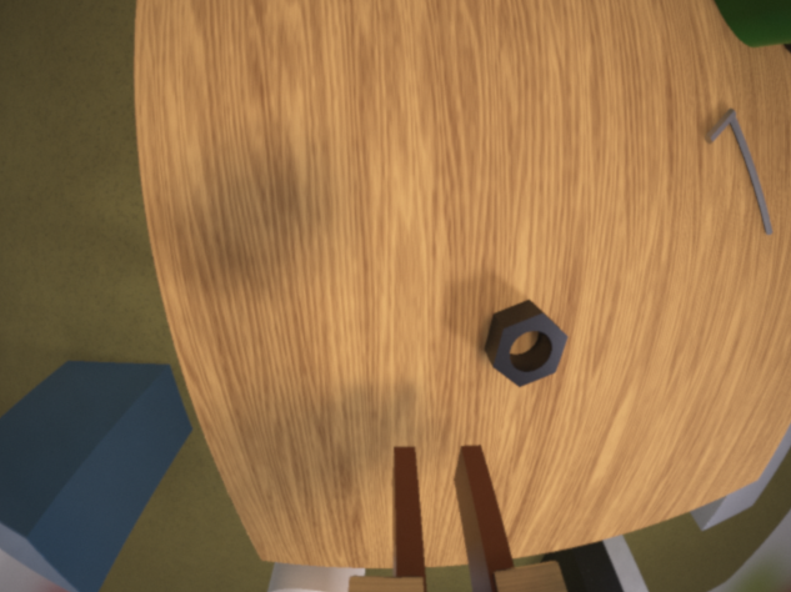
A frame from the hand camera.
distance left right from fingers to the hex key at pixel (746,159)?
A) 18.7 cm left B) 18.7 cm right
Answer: B
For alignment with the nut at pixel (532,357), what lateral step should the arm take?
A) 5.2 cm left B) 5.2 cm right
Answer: B
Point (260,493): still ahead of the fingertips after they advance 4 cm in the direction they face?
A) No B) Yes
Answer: B
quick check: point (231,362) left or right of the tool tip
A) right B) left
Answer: B
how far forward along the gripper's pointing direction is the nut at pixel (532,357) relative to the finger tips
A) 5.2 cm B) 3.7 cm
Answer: A
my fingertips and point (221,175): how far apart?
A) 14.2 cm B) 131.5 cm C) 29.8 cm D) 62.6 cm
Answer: A
